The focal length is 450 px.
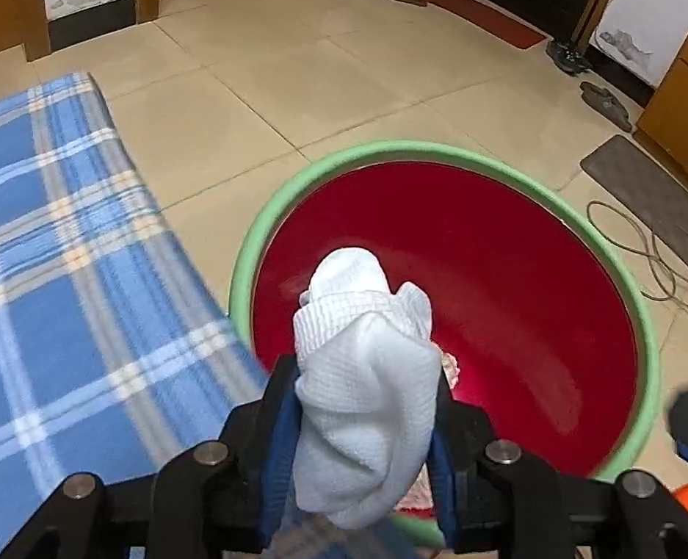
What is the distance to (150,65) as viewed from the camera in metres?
1.25

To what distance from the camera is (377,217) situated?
0.32m

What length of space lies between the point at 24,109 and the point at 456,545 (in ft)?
1.11

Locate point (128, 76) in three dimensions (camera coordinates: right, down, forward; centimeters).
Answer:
(-68.2, -61.9, 119.3)

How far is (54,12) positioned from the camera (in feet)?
3.71

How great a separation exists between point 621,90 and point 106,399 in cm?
249.5

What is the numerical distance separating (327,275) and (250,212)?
86.6 cm

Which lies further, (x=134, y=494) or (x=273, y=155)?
(x=273, y=155)

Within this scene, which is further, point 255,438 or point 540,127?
point 540,127

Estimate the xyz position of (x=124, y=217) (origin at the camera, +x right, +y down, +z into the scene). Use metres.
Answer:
(-0.109, -0.029, 0.204)

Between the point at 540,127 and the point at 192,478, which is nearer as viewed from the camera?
the point at 192,478

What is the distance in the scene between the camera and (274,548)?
0.441 feet

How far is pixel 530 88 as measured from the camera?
1589 millimetres

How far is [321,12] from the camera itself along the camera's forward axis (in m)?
1.66

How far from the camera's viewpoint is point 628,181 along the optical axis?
4.292ft

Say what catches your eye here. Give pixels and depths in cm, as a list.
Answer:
- floor (313,89): 128.5 cm
- white cloth wad (365,391): 9.0 cm
- red basin (647,347): 21.5 cm

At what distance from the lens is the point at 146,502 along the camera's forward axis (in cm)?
6.9

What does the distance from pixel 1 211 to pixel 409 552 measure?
0.25 metres
